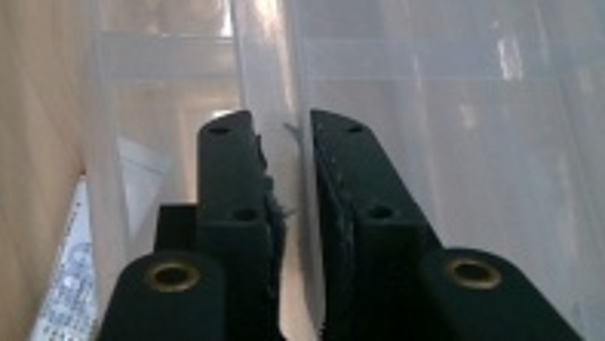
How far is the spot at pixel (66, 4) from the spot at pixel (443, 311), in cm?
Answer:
25.1 centimeters.
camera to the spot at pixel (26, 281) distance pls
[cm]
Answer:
24.3 centimeters.
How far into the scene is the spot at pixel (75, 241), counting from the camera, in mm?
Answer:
250 millimeters.
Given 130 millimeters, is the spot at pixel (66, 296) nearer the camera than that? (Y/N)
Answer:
N.
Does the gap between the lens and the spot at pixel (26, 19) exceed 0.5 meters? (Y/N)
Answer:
N.
